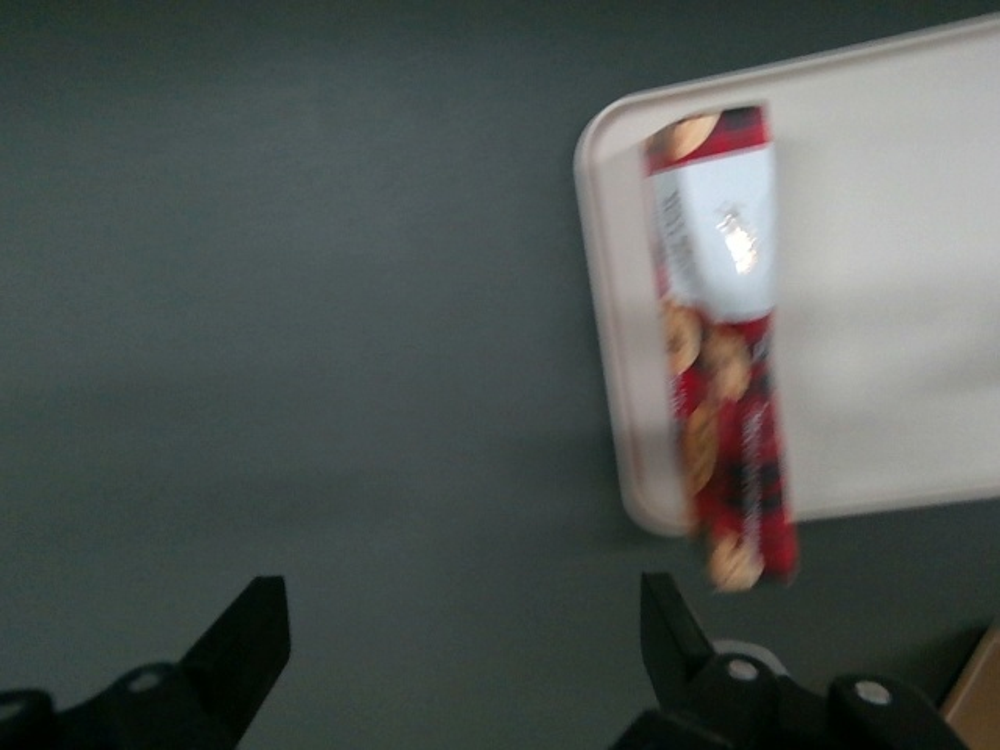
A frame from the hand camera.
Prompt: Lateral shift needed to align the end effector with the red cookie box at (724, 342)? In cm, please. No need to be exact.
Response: 12 to the right

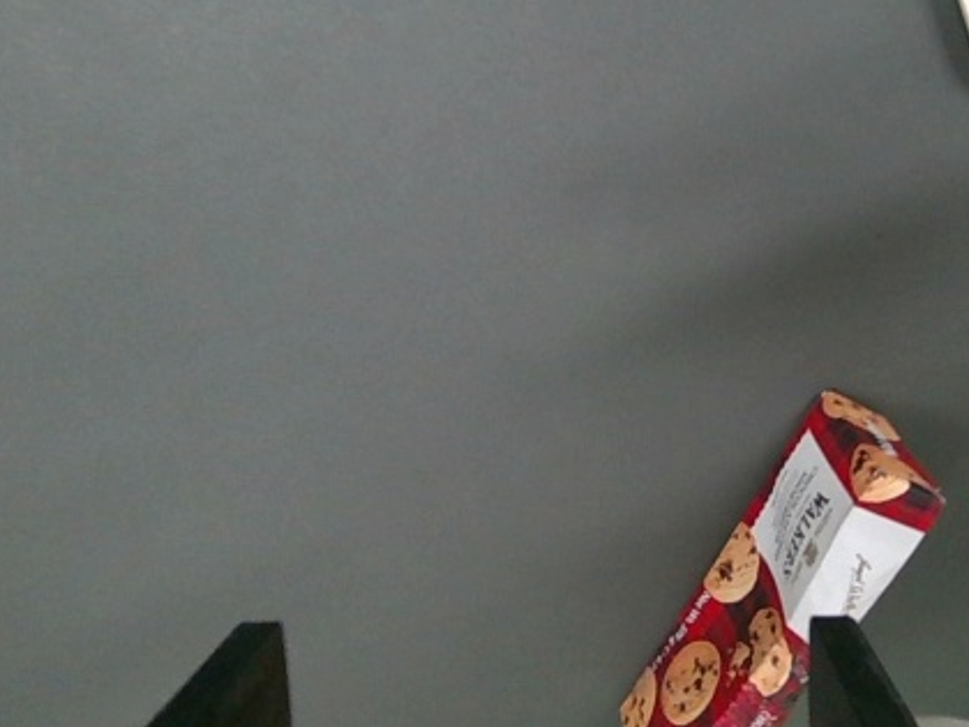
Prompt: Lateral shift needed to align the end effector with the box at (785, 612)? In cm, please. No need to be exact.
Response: 10 to the right

